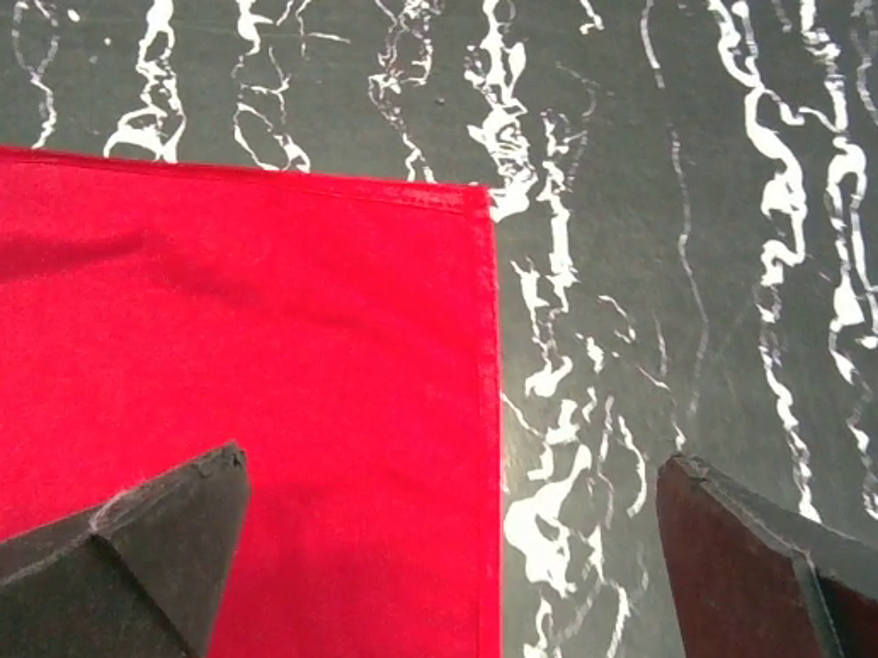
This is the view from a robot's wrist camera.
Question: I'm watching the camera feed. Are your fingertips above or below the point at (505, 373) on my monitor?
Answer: below

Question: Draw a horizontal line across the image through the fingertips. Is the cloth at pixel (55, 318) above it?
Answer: yes

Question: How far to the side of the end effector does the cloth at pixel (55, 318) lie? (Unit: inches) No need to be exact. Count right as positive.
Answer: -6

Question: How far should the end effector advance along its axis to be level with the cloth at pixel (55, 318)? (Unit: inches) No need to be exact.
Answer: 4

